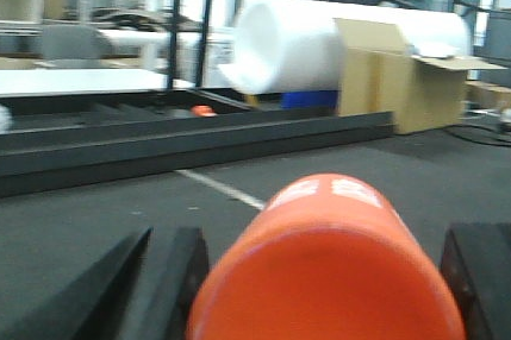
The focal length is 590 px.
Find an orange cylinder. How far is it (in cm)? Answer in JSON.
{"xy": [324, 308], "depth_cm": 9.6}
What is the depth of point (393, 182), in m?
1.407
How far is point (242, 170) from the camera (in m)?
1.330
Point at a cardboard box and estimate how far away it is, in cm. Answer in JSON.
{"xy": [422, 90], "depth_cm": 201.2}
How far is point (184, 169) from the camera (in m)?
1.280
